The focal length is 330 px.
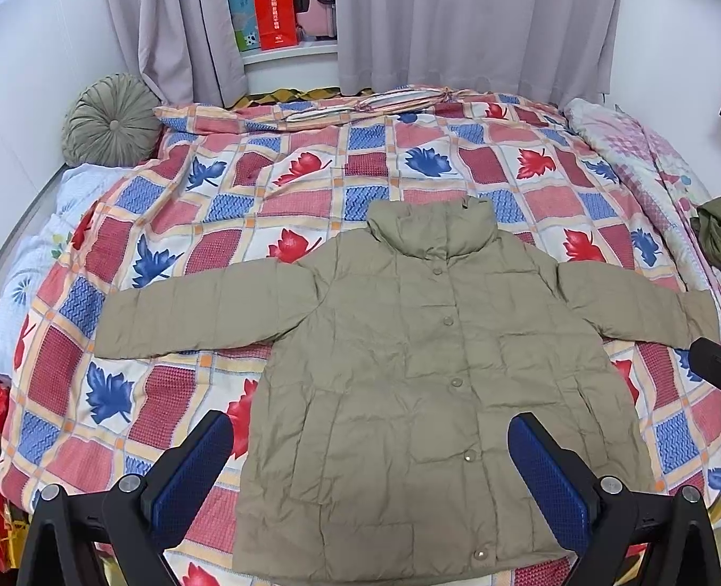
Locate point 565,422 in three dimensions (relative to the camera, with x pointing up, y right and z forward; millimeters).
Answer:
(-172, 281, 360)

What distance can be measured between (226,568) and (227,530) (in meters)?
0.055

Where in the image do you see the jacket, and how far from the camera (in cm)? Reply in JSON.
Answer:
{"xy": [419, 381], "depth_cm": 42.0}

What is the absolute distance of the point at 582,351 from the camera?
42.1 cm

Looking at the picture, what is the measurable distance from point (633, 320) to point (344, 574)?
0.596 meters

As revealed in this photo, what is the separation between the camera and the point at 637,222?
0.611 metres

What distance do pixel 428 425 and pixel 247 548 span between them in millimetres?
271

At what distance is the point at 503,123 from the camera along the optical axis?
834 millimetres

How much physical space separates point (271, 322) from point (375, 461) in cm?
25.5

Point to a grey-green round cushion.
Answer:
(109, 120)

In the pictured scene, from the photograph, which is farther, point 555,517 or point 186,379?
point 186,379

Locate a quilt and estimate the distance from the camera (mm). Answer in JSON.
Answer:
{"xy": [286, 179], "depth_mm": 708}

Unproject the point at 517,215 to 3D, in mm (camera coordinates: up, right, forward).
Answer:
(174, 340, 646)

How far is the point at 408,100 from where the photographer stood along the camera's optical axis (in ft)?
2.796

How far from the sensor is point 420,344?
0.460m

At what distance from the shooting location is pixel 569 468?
68 mm

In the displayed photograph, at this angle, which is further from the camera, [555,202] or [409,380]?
[555,202]

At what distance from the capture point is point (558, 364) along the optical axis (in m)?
0.419

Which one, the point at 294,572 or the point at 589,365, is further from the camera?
the point at 589,365

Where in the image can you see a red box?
(273,14)

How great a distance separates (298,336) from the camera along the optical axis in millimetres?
473
